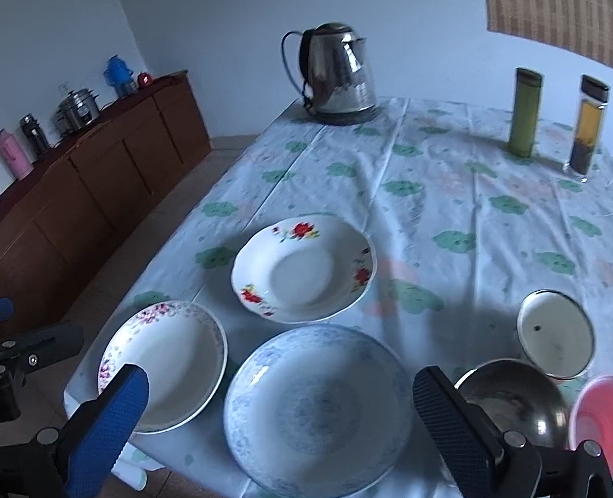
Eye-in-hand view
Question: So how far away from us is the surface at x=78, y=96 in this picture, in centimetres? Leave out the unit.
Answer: 147.7

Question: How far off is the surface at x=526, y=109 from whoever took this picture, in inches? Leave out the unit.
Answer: 19.3

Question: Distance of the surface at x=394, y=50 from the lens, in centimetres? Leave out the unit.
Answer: 163.4

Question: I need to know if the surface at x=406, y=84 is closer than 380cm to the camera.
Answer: Yep

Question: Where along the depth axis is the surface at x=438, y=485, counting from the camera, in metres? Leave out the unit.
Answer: 0.214

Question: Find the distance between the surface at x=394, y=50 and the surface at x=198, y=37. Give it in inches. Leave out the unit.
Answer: 55.6

